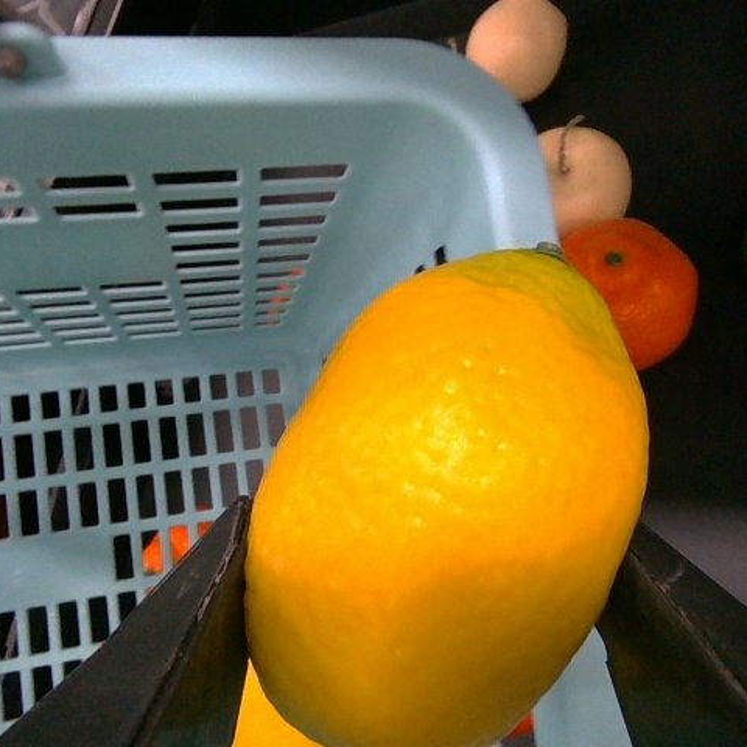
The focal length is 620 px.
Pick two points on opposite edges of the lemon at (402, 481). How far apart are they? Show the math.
Real size: about 4.7 cm
Opposite edges: (290, 425), (610, 585)
Apparent size = sqrt((610 - 290)^2 + (585 - 425)^2) = 358 px
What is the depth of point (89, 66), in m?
0.134
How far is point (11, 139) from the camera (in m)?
0.139
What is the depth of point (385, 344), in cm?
8.2
